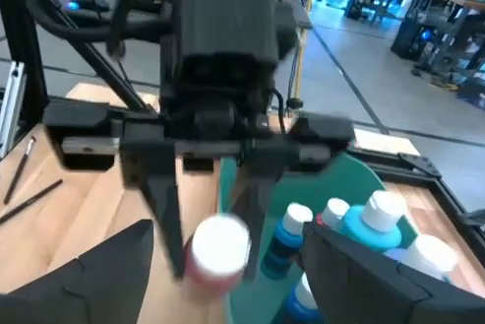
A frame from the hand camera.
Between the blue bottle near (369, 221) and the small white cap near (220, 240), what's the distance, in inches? about 7.1in
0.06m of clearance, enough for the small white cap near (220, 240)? yes
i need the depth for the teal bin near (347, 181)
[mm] about 410mm
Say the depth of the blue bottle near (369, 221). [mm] about 268mm
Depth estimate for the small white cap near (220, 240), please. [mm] about 147mm
